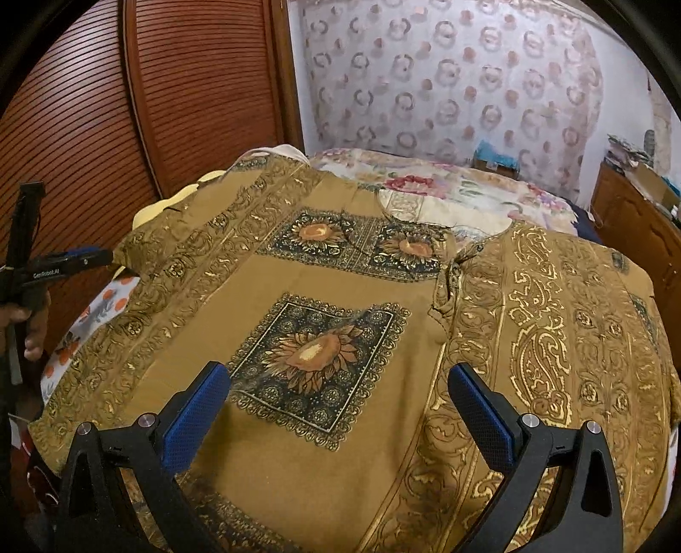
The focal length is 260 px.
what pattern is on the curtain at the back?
The pale curtain has rows of rings and small blotches.
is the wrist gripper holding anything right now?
Nothing, the jaws are open
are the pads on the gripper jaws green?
No, the pads on the gripper jaws are blue.
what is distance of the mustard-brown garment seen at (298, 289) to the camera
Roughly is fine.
22 cm
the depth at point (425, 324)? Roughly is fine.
17 cm
